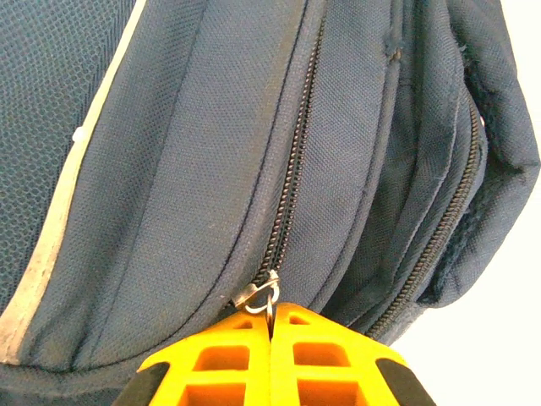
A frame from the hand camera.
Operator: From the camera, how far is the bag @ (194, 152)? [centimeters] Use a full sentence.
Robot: Looking through the camera, the bag @ (194, 152) is about 8.0 cm away.
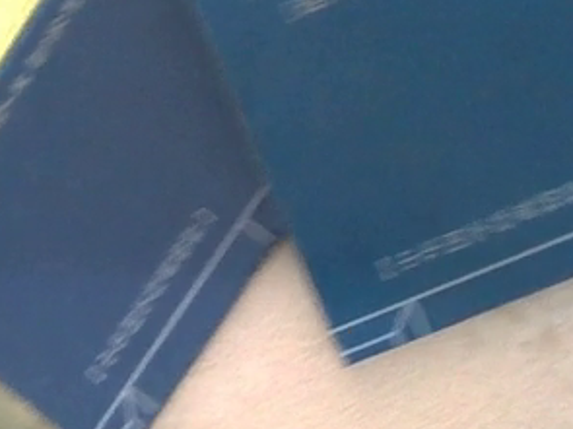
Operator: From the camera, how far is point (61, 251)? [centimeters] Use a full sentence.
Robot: Looking through the camera, point (61, 251) is about 18.6 cm away.
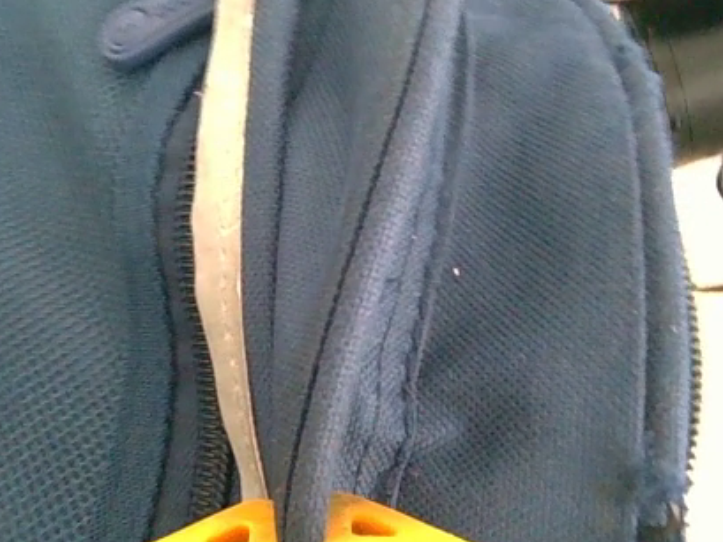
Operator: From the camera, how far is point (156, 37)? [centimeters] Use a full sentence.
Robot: Looking through the camera, point (156, 37) is about 13.1 cm away.
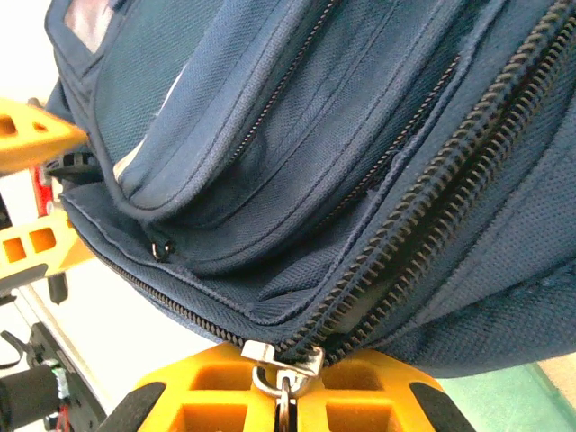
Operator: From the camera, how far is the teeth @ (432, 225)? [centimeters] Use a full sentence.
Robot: Looking through the camera, the teeth @ (432, 225) is about 7.8 cm away.
